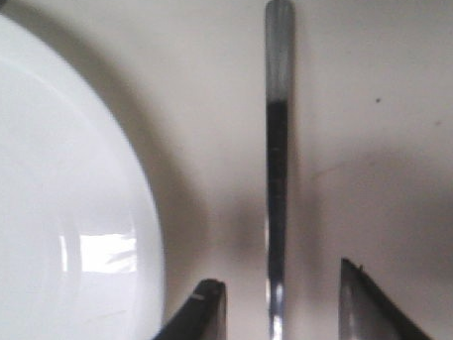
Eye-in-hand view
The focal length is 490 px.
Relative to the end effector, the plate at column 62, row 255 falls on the left.
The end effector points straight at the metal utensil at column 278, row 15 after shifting 0.3 cm left and 6.5 cm up.
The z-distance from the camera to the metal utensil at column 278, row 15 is 16.3 cm.
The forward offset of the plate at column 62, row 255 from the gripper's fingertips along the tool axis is 5.4 cm.
